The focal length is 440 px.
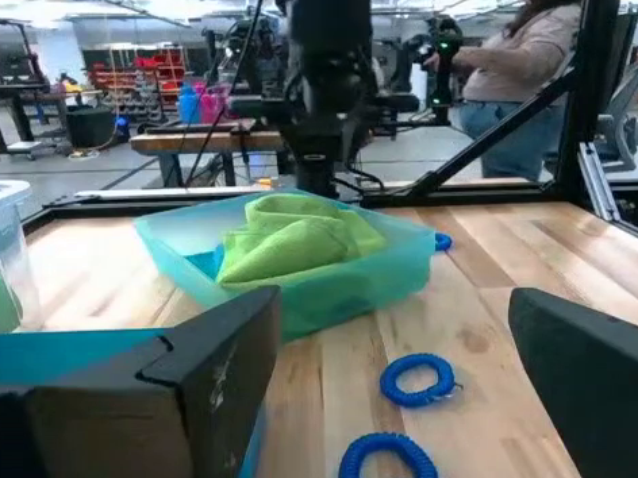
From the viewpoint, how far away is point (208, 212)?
1.841 feet

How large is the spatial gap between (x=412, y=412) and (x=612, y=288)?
0.913ft

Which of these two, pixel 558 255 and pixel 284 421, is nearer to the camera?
pixel 284 421

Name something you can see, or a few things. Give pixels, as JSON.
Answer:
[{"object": "person", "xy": [518, 64]}]

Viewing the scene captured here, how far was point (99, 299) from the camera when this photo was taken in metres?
0.480

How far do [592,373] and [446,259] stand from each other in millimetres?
435

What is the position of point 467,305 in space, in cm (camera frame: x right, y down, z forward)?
(14.0, 6.3, 40.2)

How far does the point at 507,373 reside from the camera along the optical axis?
1.021 ft

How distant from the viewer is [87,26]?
3.993 metres

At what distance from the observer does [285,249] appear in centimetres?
37.6

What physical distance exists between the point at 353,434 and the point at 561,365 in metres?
0.213

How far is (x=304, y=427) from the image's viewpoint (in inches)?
10.81

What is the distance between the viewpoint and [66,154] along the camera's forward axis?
4.070m

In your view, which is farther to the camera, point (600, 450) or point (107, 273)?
point (107, 273)

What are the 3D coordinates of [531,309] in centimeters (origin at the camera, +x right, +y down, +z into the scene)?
(4.6, 1.5, 9.1)

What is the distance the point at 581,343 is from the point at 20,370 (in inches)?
13.48

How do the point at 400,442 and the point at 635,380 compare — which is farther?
the point at 400,442

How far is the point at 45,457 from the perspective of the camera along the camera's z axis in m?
0.041
